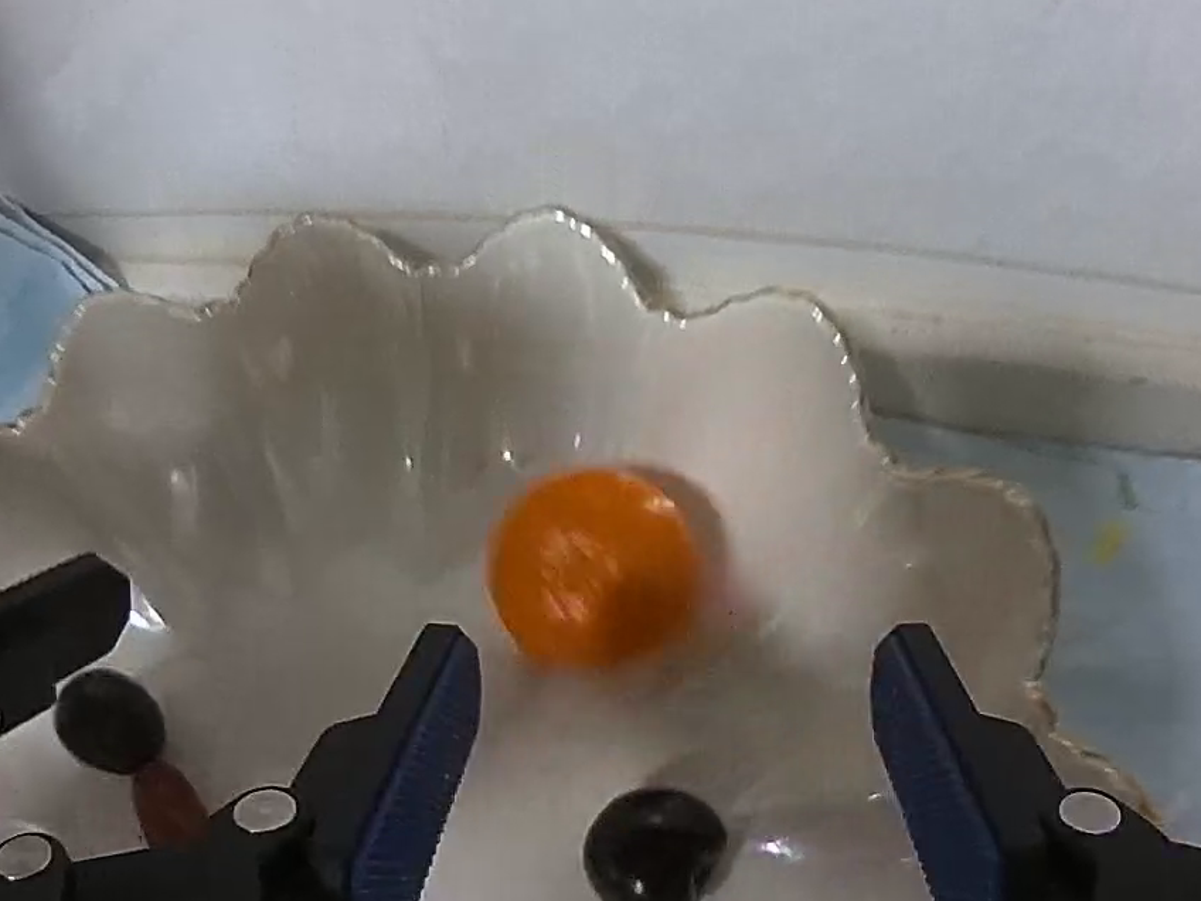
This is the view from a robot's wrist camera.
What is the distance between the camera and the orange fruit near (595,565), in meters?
0.182 m.

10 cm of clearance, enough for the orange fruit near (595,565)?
Yes.

